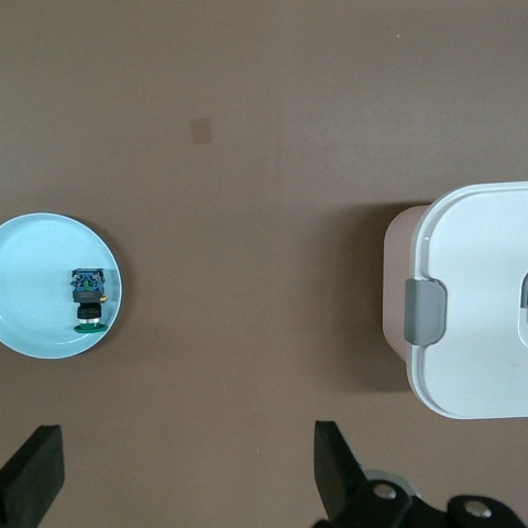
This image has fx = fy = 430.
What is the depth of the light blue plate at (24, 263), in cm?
54.0
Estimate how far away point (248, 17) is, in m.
0.501
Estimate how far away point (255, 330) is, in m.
0.562
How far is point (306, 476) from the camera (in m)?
0.598
